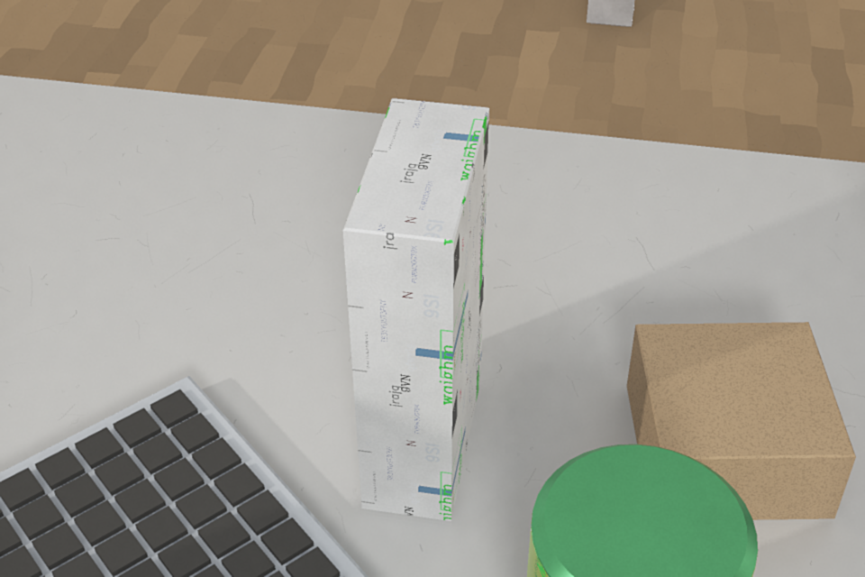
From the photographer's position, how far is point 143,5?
2.26 meters

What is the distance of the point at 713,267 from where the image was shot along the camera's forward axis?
66.6 centimetres

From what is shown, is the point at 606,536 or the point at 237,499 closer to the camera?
the point at 606,536

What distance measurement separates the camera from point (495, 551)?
529 millimetres

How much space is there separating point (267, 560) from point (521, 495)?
11.8 centimetres

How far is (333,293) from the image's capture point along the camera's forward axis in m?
0.65

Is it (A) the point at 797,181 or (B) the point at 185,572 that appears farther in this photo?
(A) the point at 797,181

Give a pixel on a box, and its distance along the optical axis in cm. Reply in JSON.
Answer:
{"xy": [417, 304], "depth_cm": 45.7}

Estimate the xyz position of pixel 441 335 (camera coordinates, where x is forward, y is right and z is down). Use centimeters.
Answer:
(46.6, 0.3, 1.8)

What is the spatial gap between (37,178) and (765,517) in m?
0.45

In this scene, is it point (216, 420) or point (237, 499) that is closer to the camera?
point (237, 499)

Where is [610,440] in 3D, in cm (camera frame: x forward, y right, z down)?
(57.5, 8.3, 7.1)

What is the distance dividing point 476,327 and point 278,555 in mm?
131

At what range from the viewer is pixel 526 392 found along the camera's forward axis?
1.963 feet

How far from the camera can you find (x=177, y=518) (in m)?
0.52

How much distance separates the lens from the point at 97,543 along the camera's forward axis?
51.6cm

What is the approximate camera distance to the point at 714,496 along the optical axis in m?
0.41

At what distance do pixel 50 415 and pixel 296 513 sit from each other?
0.14 metres
